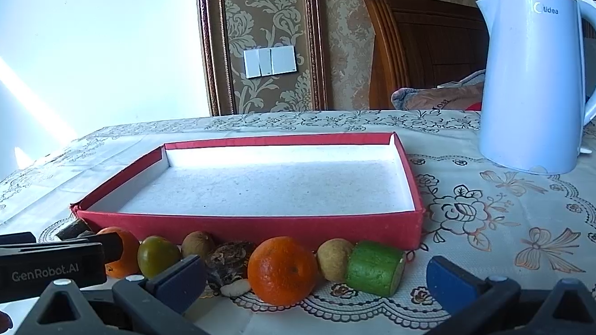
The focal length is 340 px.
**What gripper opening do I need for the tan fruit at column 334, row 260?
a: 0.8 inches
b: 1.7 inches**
a

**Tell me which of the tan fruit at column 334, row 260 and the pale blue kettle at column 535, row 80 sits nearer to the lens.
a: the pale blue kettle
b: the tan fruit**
b

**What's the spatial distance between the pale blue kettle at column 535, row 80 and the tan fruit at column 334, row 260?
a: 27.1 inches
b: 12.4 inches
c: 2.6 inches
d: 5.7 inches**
b

